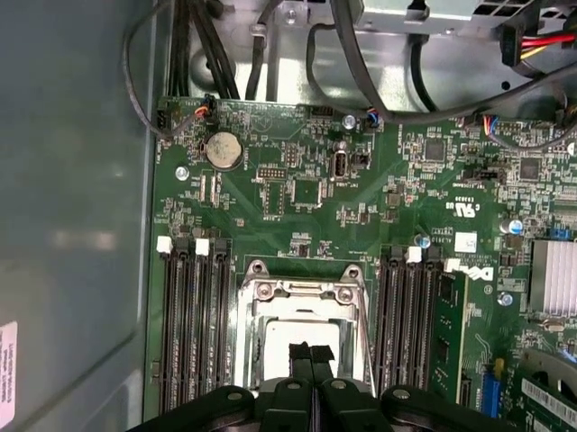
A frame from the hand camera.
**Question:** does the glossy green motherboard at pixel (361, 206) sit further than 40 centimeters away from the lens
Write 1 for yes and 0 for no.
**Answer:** 0

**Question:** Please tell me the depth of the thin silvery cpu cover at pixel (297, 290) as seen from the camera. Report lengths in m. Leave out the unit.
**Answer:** 0.203

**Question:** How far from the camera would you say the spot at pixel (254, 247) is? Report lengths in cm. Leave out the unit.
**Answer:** 20.7

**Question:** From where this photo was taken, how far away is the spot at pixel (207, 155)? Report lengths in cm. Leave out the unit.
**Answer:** 20.0

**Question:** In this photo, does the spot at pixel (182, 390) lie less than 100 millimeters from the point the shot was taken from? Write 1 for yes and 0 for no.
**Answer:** 0

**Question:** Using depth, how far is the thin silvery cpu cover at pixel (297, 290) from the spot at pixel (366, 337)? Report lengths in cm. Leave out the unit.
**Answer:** 4.9

